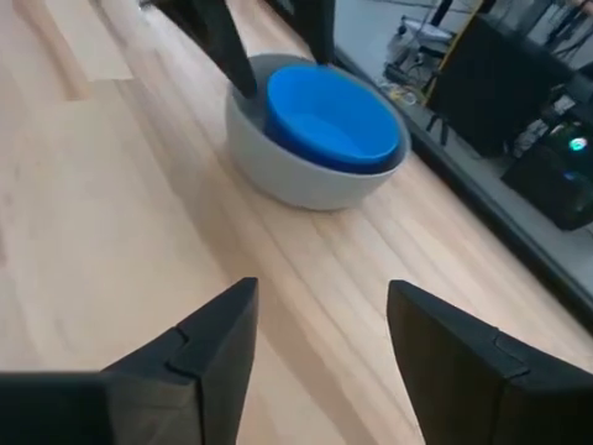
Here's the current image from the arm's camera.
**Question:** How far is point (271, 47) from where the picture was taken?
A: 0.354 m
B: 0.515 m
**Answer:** B: 0.515 m

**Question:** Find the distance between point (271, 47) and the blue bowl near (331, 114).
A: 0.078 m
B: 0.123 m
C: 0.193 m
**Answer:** C: 0.193 m

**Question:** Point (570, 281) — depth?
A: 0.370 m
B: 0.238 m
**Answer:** A: 0.370 m

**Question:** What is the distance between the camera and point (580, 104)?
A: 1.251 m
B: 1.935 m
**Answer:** B: 1.935 m

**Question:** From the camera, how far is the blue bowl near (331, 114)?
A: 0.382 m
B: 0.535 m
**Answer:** A: 0.382 m

